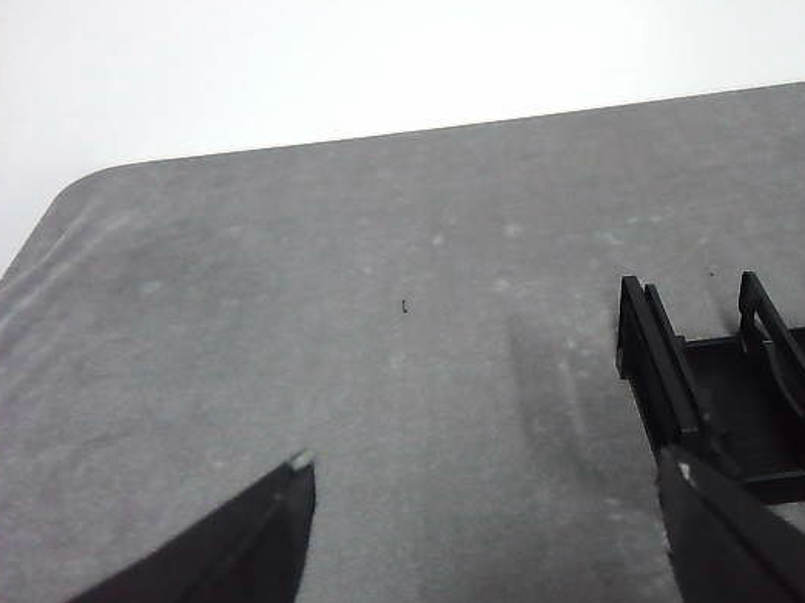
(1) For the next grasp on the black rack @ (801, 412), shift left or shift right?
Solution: Right.
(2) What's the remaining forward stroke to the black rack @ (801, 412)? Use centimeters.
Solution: Approx. 23.5 centimeters.
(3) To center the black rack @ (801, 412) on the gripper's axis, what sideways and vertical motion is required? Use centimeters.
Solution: Right by 17.0 centimeters; down by 12.0 centimeters.
